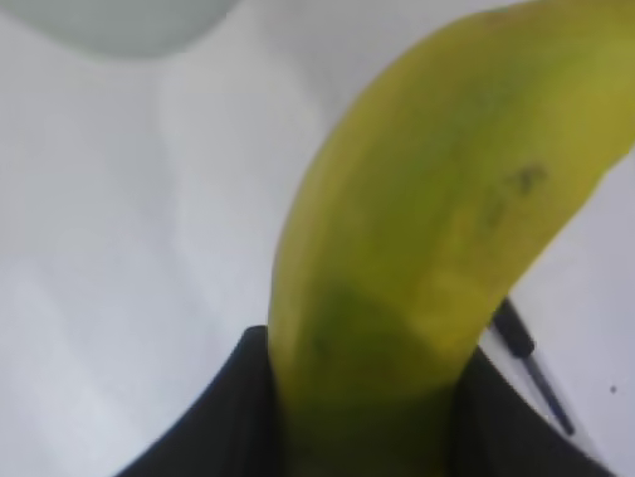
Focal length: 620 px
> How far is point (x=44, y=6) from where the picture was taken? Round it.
around 19 cm
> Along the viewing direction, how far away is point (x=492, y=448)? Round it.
around 8 cm
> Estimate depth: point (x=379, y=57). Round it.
around 21 cm
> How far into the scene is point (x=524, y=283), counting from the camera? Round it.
around 24 cm
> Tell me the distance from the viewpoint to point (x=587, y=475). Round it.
around 7 cm
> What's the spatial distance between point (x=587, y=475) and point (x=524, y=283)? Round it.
around 18 cm
